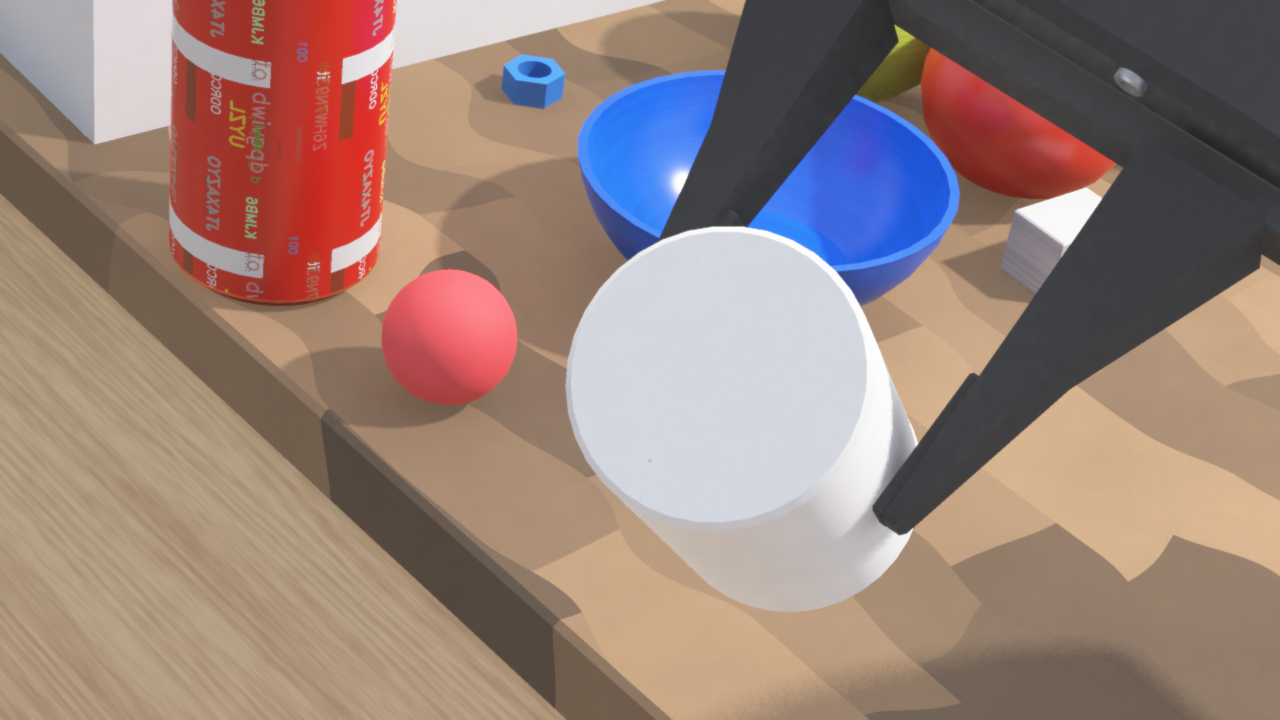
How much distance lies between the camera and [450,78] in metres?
0.896

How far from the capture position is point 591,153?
0.795 metres

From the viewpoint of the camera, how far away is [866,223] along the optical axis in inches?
32.48

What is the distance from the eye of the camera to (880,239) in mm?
817

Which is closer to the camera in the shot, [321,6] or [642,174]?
[321,6]

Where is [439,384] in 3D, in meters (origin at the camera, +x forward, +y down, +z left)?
(0.715, 0.007, 0.058)

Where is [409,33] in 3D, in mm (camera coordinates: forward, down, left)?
(893, -118, 83)

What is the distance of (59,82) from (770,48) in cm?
52.3

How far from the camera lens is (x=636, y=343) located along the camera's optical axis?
333mm

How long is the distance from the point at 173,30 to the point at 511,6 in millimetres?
209

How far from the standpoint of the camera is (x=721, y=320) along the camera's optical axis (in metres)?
0.331

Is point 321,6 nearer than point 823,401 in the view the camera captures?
No

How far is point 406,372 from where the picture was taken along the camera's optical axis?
2.351 feet

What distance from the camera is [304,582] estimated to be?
5.962ft

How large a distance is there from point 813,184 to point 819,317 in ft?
1.688

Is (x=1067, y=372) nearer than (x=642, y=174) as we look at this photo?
Yes

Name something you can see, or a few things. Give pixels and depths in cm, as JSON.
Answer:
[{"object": "cylinder", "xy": [743, 415], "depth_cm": 32.7}]

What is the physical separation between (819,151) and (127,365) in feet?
4.140
